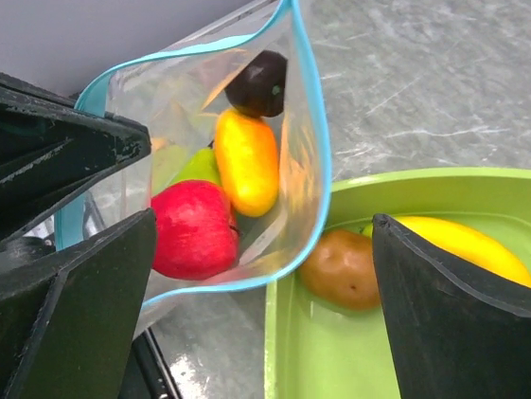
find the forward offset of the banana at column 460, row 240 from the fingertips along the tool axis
~10.3 centimetres.
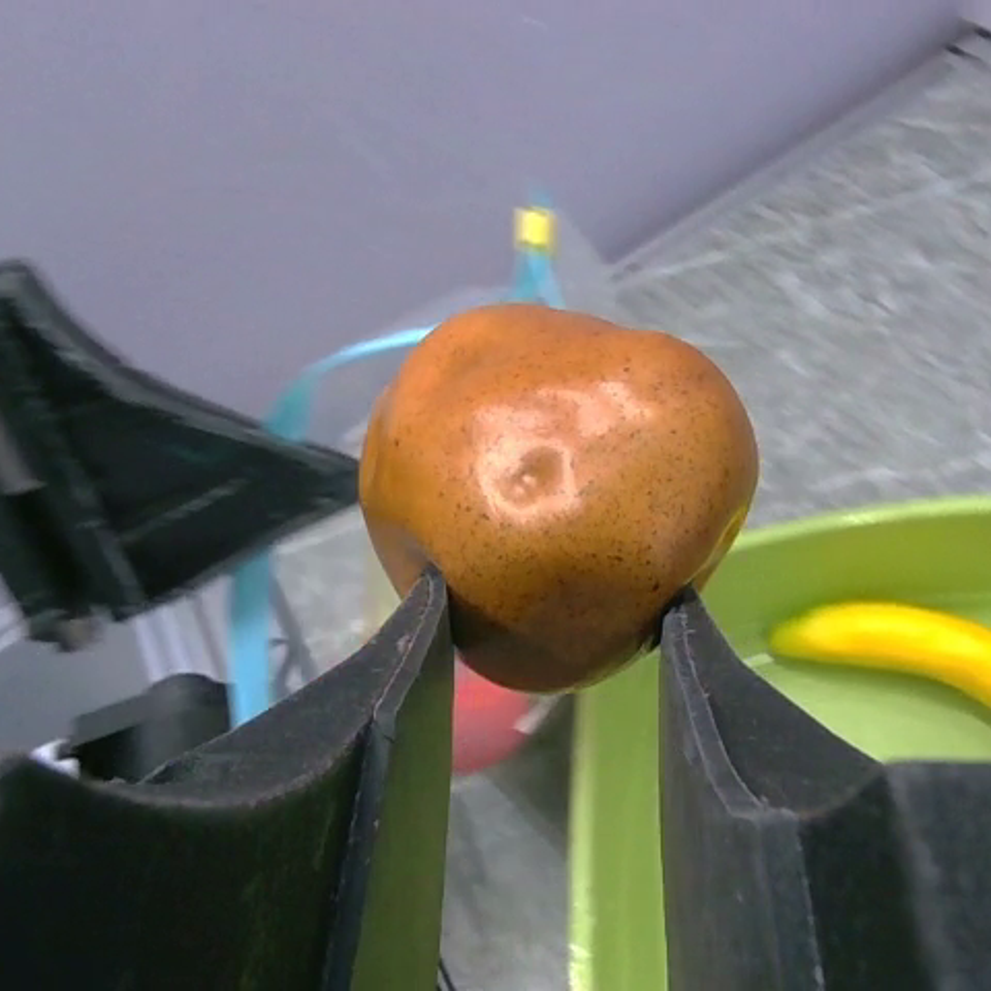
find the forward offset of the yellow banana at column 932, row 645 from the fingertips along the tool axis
~13.5 centimetres.
